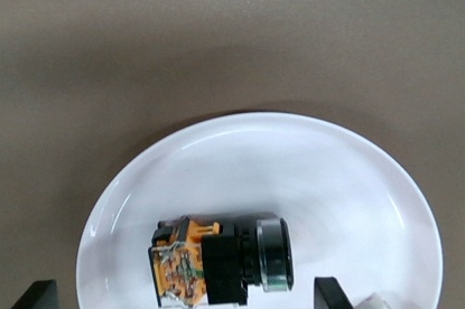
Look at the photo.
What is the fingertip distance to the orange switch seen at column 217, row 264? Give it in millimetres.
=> Approx. 41 mm
